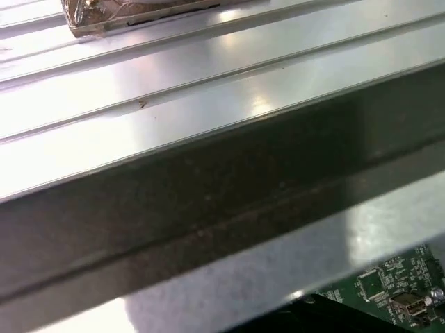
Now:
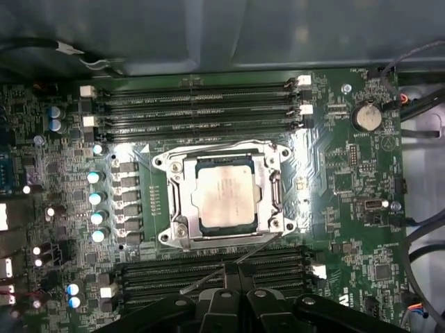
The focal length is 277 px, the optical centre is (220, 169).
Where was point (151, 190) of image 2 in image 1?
out of view
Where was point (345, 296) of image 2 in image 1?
out of view
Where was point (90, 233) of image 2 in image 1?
out of view
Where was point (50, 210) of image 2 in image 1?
out of view
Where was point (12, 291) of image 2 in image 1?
out of view
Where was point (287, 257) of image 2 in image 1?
out of view
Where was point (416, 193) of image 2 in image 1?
out of view
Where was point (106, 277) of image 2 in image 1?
out of view
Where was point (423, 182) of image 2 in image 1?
out of view
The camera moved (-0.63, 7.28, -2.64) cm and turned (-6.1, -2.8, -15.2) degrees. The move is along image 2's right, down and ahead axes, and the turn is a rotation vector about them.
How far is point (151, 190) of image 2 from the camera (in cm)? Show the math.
Match in image 1: out of view, so can't triangulate
Depth ~ 20.1 cm
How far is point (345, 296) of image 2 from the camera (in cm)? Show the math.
Match in image 1: out of view, so can't triangulate
Depth ~ 21.6 cm
